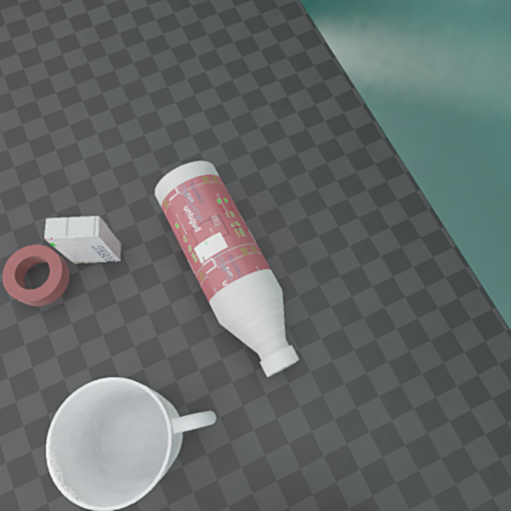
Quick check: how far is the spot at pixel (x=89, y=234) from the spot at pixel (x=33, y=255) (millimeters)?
85
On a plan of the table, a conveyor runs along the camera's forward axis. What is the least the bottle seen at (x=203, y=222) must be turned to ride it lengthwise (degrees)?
28
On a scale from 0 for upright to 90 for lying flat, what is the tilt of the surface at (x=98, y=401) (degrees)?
4
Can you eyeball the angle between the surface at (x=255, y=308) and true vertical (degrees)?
65
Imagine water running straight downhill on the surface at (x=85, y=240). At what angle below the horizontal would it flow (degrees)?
88
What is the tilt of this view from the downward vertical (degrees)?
18
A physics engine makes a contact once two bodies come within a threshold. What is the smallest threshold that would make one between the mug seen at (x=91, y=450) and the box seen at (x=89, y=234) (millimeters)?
119
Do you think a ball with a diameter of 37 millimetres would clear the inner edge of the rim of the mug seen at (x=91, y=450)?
yes
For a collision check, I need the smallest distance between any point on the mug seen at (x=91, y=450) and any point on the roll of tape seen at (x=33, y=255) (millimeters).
110
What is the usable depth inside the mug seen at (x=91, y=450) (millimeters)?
95
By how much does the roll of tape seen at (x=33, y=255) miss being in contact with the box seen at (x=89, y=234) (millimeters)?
6
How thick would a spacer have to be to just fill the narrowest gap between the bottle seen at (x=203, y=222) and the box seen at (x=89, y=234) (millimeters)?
50
